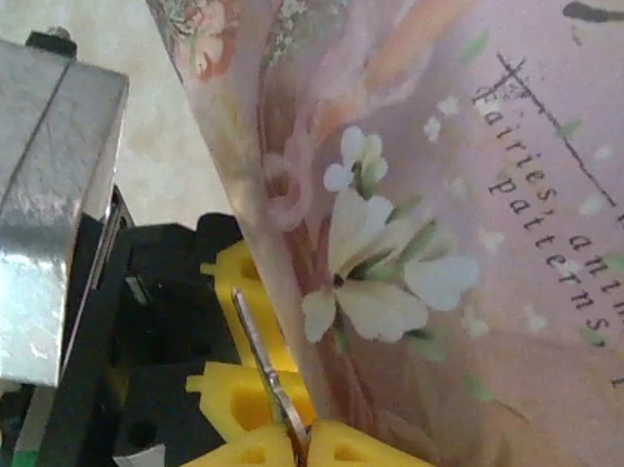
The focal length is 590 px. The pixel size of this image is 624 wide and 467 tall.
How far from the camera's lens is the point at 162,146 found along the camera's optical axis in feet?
0.934

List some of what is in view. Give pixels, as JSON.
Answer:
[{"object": "key", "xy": [267, 371]}]

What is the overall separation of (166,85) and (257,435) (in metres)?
0.235

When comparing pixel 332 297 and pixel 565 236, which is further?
pixel 332 297

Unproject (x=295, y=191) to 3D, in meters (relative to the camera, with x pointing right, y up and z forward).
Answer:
(-0.003, 0.008, 0.107)

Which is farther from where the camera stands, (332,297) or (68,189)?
(332,297)

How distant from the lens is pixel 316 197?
10.4 centimetres

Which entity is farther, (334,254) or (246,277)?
(246,277)

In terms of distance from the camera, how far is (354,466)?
7.6cm

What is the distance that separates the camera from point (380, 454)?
3.12 inches

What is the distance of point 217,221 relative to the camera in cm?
15.7

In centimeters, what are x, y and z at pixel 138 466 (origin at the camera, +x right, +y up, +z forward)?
(-3.4, -4.6, 11.3)

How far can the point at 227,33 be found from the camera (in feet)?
0.406

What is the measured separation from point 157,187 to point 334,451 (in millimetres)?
225

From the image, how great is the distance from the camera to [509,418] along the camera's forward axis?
0.078m

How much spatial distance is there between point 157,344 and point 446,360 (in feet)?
0.306

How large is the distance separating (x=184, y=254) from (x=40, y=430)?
5.2cm

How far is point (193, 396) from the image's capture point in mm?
121
